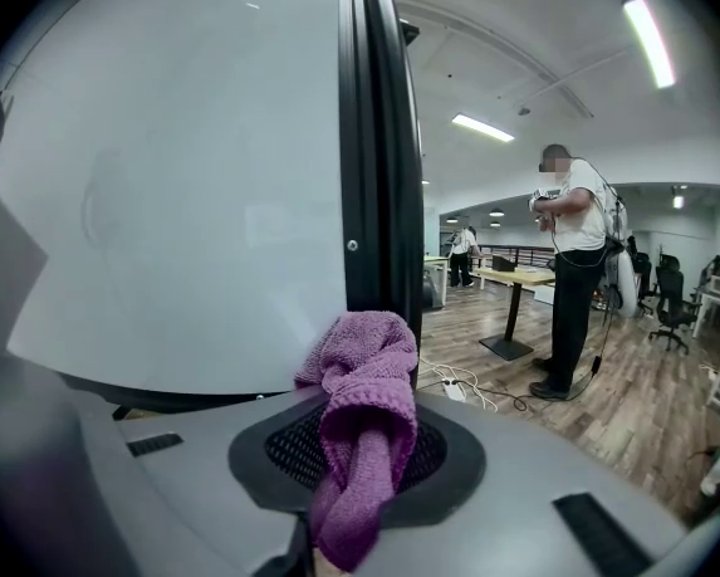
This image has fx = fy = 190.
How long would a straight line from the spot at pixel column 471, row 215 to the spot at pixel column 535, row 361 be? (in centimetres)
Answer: Roughly 462.8 centimetres.
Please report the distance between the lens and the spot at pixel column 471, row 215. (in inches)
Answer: Roughly 182.9 inches.
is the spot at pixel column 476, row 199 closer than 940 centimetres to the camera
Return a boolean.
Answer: True
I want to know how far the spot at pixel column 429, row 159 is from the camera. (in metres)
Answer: Roughly 4.436 metres.
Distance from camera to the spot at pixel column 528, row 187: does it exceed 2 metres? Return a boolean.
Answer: True
